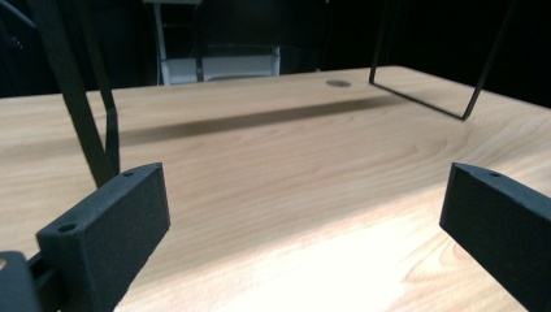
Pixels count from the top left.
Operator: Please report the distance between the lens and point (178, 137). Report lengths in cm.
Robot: 36.0 cm
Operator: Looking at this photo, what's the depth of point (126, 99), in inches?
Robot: 18.5 in
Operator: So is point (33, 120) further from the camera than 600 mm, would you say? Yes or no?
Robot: no
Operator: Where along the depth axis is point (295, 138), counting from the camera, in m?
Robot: 0.379 m
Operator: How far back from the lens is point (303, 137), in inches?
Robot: 15.1 in
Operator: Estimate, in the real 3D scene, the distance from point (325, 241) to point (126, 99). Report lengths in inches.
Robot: 16.3 in
